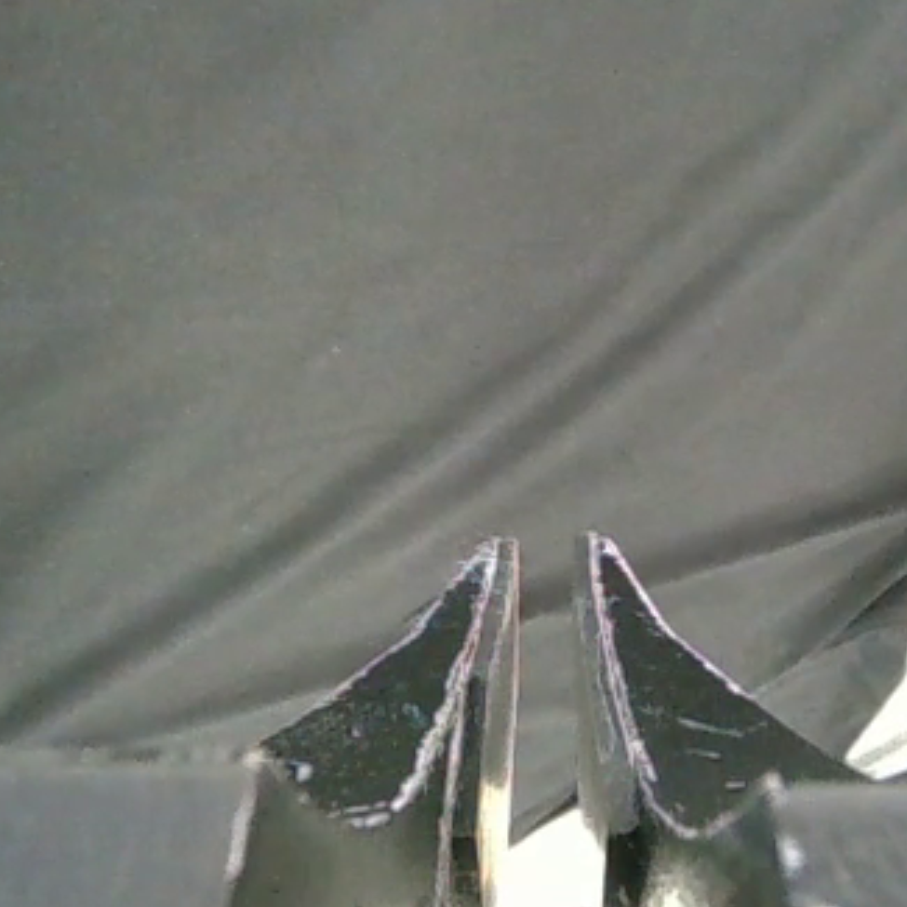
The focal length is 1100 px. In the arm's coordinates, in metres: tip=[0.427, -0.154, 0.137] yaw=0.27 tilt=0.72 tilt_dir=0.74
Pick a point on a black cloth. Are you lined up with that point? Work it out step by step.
Black cloth: at (221, 185)
Spot straight below the gripper: (183, 257)
Gap right in the picture ≈ 0.011 m
Gap up in the picture ≈ 0.014 m
Picture right, in the arm's axes = (cos(yaw), sin(yaw)) = (cos(0.27), sin(0.27)) = (0.964, 0.267)
Picture up, in the arm's axes = (-sin(yaw), cos(yaw)) = (-0.267, 0.964)
Move = gap right × picture right + gap up × picture up = 0.011 × (0.964, 0.267) + 0.014 × (-0.267, 0.964) = (0.007, 0.016) m
Goal = tip + move = (0.427, -0.154) + (0.007, 0.016) = (0.434, -0.138) m
Length of the move = √(0.007² + 0.016²) = 0.017 m
Lined up (within 0.02 m)? 0.017 < 0.02, so yes
